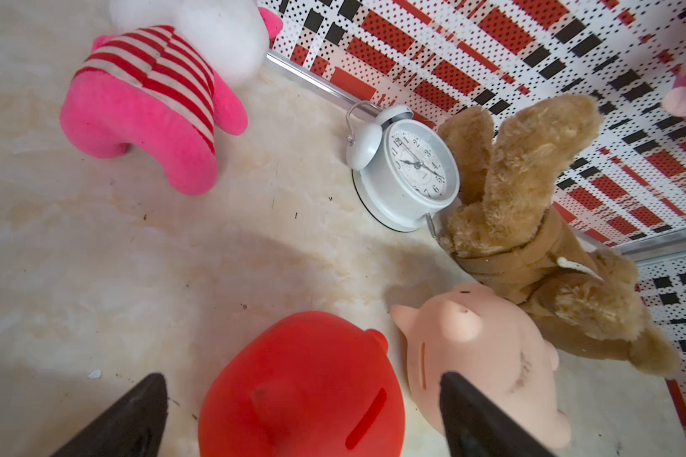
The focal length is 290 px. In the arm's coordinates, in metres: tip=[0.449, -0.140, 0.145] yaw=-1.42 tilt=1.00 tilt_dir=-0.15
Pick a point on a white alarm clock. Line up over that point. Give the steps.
White alarm clock: at (399, 158)
Where the gripper would land: (266, 386)
Offset right in the image ≈ 0.154 m
Offset up in the image ≈ 0.202 m
Image right, in the arm's axes = (cos(yaw), sin(yaw)) = (cos(-1.42), sin(-1.42)) = (0.150, -0.989)
Image up, in the arm's axes = (-sin(yaw), cos(yaw)) = (0.989, 0.150)
Move = offset right * image right + offset up * image up = 0.154 * (0.150, -0.989) + 0.202 * (0.989, 0.150) = (0.223, -0.122) m
New position = tip + move = (0.449, -0.140) + (0.223, -0.122) = (0.672, -0.262) m
Length of the move = sqrt(0.223^2 + (-0.122)^2) = 0.254 m
Lined up to begin with (within 0.02 m)? 0.254 >= 0.02, so no
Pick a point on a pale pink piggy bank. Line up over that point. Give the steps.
Pale pink piggy bank: at (470, 334)
Where the gripper would land: (266, 386)
Offset right in the image ≈ 0.158 m
Offset up in the image ≈ 0.030 m
Image right, in the arm's axes = (cos(yaw), sin(yaw)) = (cos(-1.42), sin(-1.42)) = (0.150, -0.989)
Image up, in the arm's axes = (-sin(yaw), cos(yaw)) = (0.989, 0.150)
Move = offset right * image right + offset up * image up = 0.158 * (0.150, -0.989) + 0.030 * (0.989, 0.150) = (0.053, -0.152) m
New position = tip + move = (0.449, -0.140) + (0.053, -0.152) = (0.502, -0.292) m
Length of the move = sqrt(0.053^2 + (-0.152)^2) = 0.161 m
Lined up to begin with (within 0.02 m)? 0.161 >= 0.02, so no
